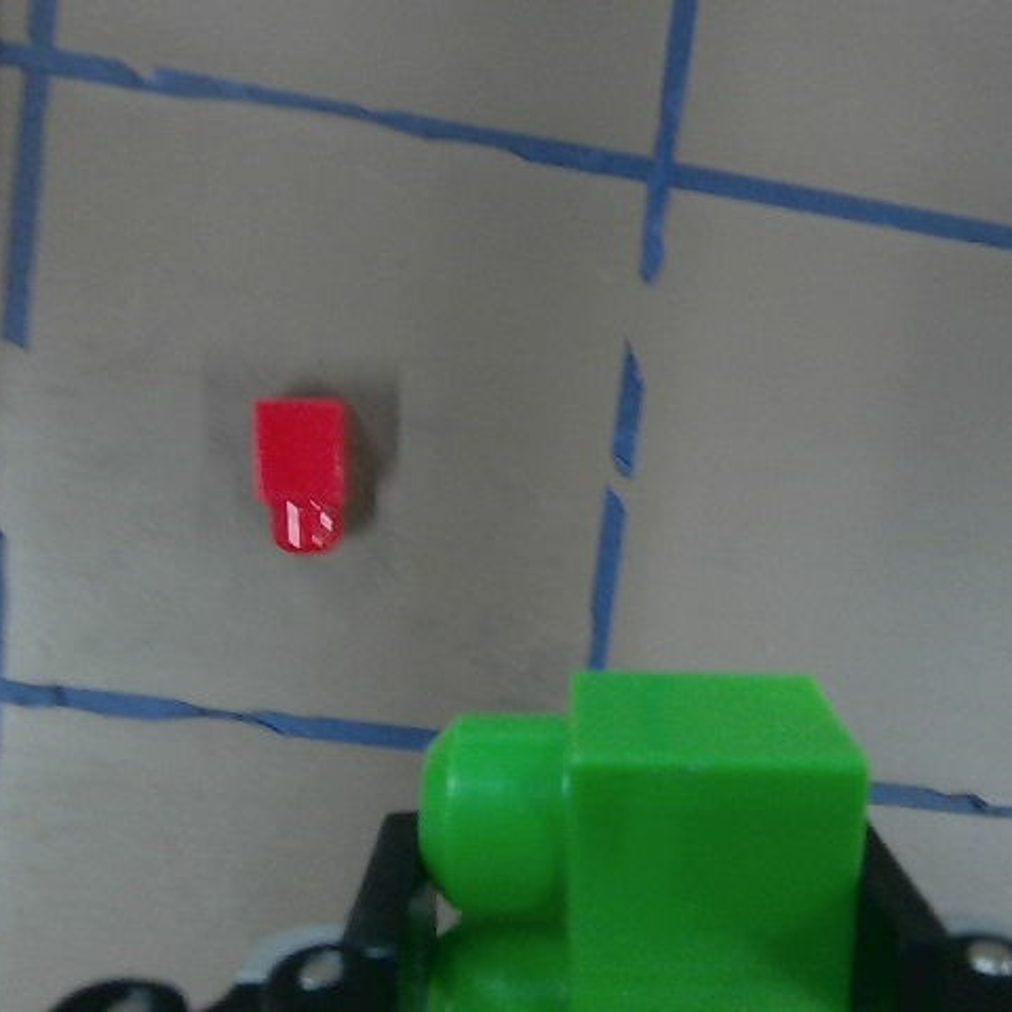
Please check if the small red one-stud plastic brick seen at (300,433)'s width goes beyond 2 centimeters.
[A] No
[B] Yes

[B] Yes

What would the small red one-stud plastic brick seen at (300,433) measure tip to tip?
[A] 1.6 centimeters
[B] 3.0 centimeters
[C] 5.8 centimeters

[C] 5.8 centimeters

For this image, determine the depth of the small red one-stud plastic brick seen at (300,433).
[A] 16.4 centimeters
[B] 24.1 centimeters
[C] 35.4 centimeters

[C] 35.4 centimeters

